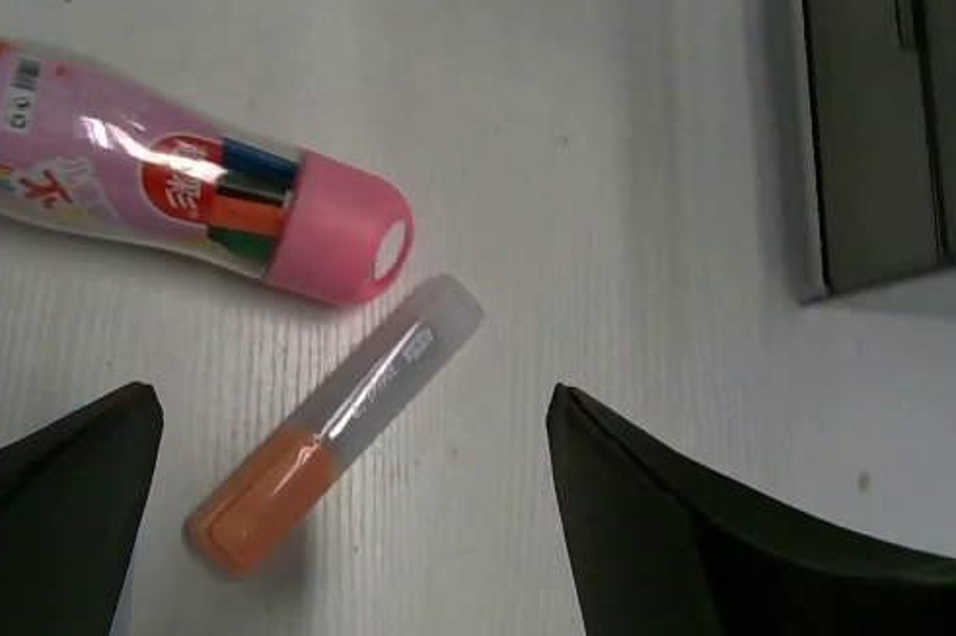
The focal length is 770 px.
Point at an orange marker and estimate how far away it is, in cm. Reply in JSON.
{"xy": [287, 475], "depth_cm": 22.5}
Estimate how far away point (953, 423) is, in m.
0.33
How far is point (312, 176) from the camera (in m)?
0.22
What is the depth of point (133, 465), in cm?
13.8
